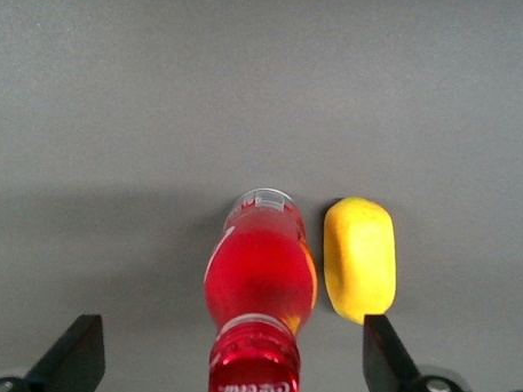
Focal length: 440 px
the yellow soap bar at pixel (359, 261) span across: 4.6 centimeters
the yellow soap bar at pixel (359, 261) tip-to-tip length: 7.8 centimeters
